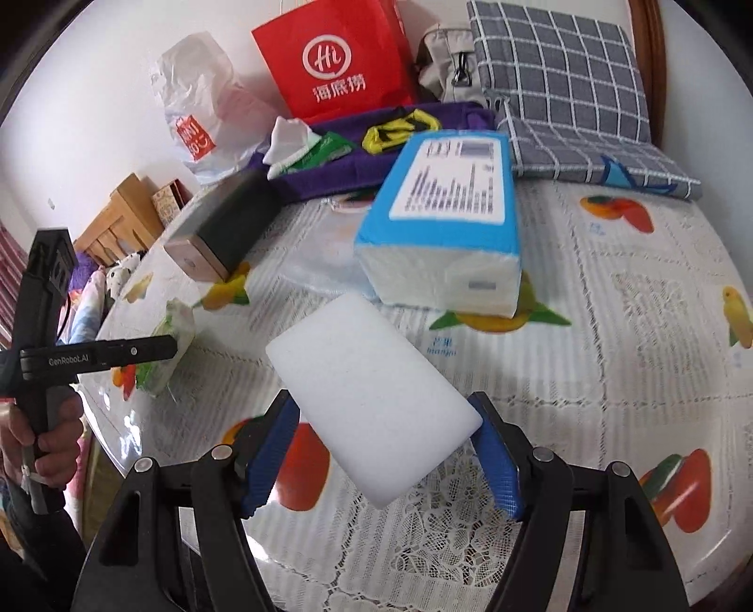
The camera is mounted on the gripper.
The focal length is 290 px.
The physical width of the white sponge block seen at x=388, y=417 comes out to 4.8 centimetres.
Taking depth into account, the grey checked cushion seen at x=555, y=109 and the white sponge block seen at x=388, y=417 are 41.8 centimetres apart.
